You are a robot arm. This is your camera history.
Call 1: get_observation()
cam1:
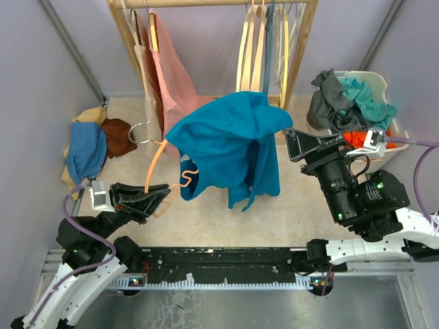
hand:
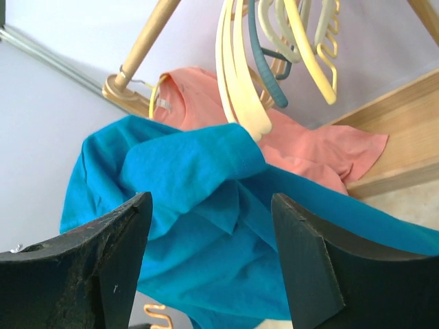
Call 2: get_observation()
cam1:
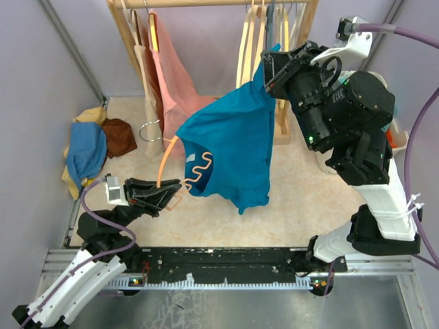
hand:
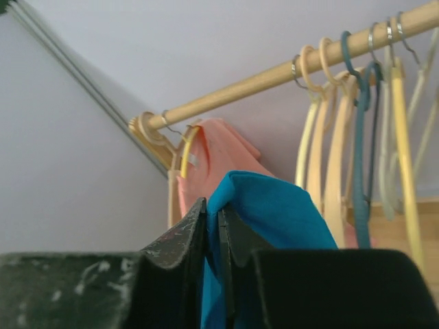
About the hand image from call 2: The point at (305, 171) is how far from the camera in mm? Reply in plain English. Judging by eye, the point at (305, 171) is 368 millimeters from the camera.
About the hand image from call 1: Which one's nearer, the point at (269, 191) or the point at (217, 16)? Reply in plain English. Of the point at (217, 16) and the point at (269, 191), the one nearer the lens is the point at (269, 191).
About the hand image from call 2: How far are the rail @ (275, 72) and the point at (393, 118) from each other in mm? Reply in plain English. As the crow flies, the rail @ (275, 72) to the point at (393, 118) is 166 millimeters.
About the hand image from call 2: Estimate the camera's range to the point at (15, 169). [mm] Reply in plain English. The distance from the camera to the point at (15, 169) is 680 millimeters.
